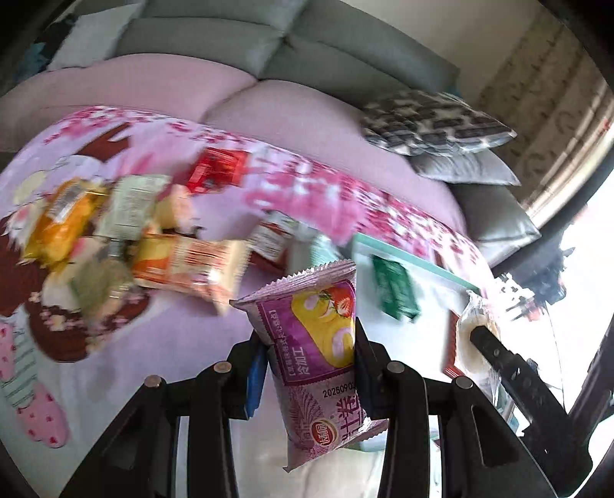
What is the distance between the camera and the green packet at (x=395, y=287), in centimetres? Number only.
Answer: 24.8
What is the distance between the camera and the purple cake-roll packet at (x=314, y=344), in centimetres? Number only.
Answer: 9.1
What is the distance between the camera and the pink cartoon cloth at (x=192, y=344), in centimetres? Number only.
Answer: 16.3
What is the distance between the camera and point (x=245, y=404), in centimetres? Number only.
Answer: 6.6
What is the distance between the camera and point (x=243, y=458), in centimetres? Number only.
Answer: 12.7
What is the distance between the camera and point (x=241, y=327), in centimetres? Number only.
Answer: 18.8
